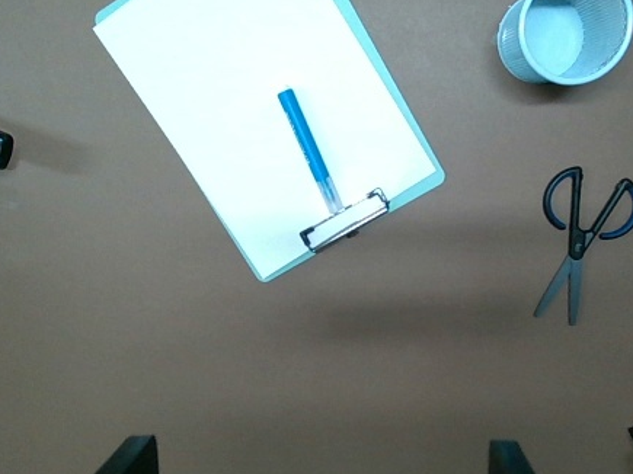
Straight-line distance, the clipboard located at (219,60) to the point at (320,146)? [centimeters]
12.8 centimetres

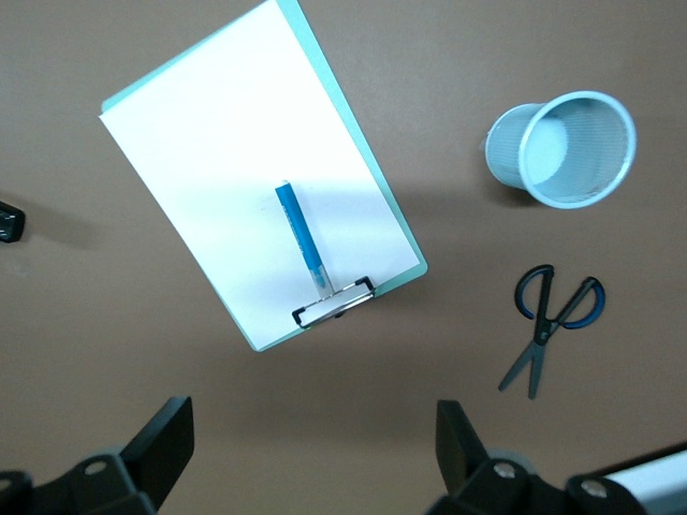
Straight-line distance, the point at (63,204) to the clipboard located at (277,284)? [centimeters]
24.6 centimetres

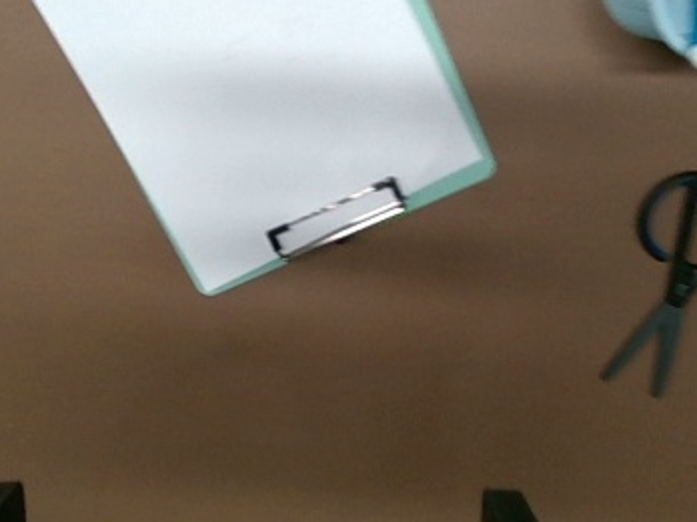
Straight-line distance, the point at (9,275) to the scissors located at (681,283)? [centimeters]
47.2 centimetres

